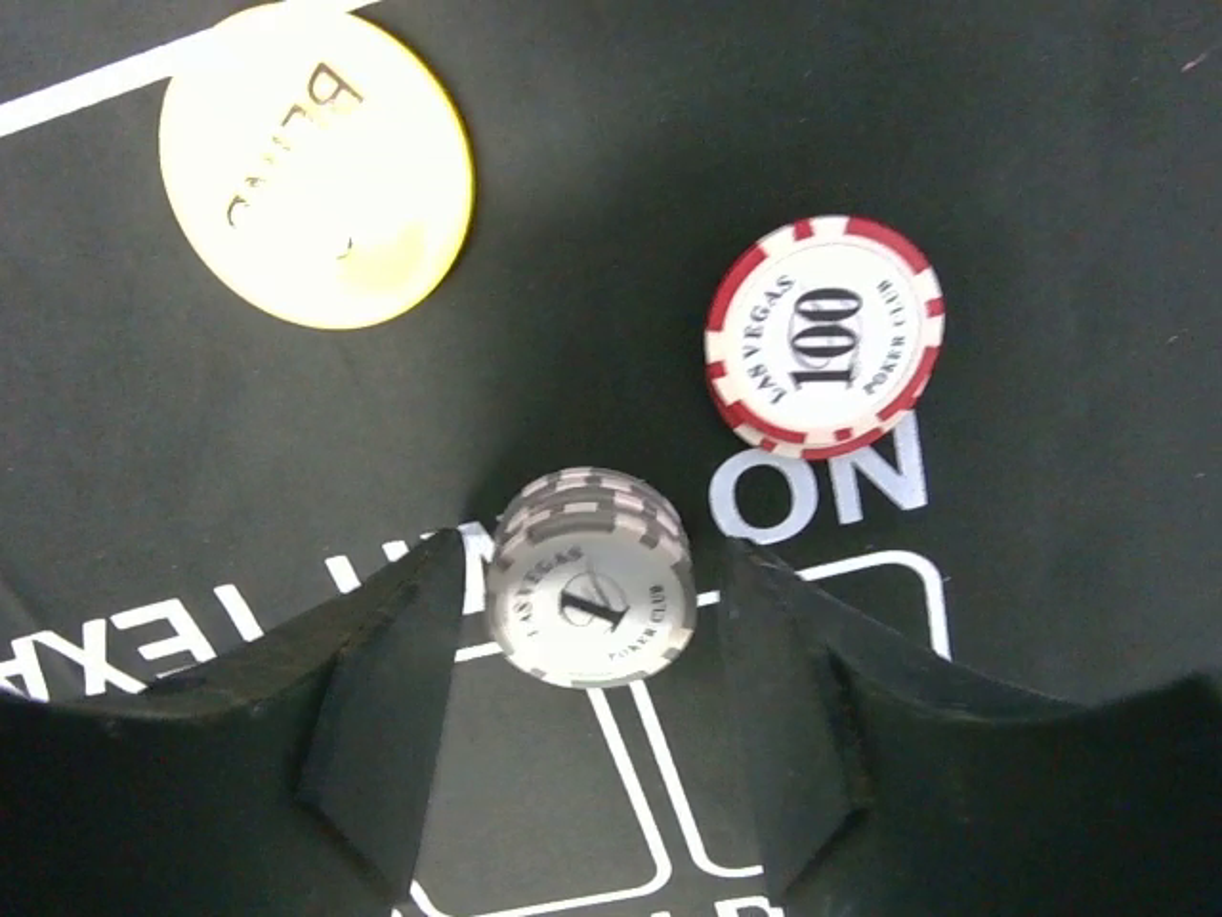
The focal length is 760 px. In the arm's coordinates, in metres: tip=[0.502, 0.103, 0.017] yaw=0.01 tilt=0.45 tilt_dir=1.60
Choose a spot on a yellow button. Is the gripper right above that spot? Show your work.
Yellow button: pixel (319, 176)
Going straight down, the gripper lands at: (592, 550)
Error right in the picture ~ -0.044 m
Error up in the picture ~ 0.069 m
Picture right, in the arm's axes = (cos(yaw), sin(yaw)) = (cos(0.01), sin(0.01)) = (1.000, 0.010)
Picture up, in the arm's axes = (-sin(yaw), cos(yaw)) = (-0.010, 1.000)
Move = error right * picture right + error up * picture up = -0.044 * (1.000, 0.010) + 0.069 * (-0.010, 1.000) = (-0.045, 0.069) m
Target = tip + move = (0.502, 0.103) + (-0.045, 0.069) = (0.457, 0.172) m
Distance to move = sqrt((-0.045)**2 + 0.069**2) = 0.082 m
Lined up (within 0.02 m)? 0.082 >= 0.02, so no
